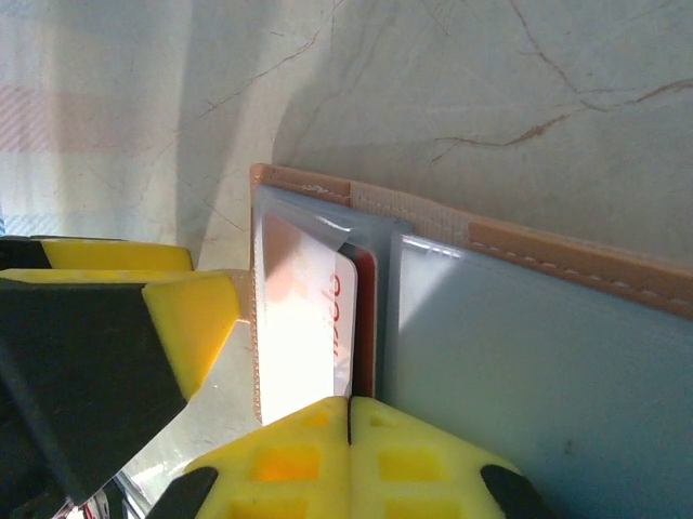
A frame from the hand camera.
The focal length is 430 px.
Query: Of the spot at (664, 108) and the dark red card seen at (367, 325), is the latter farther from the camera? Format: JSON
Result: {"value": true}
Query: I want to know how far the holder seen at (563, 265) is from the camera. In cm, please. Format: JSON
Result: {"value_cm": 8.1}
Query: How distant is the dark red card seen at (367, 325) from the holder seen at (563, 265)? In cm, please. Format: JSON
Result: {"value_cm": 4.1}
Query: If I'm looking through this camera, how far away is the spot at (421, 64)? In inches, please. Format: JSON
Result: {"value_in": 4.1}
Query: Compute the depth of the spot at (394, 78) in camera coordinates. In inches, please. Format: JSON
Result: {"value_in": 4.3}
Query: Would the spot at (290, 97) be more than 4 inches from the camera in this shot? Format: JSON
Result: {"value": true}
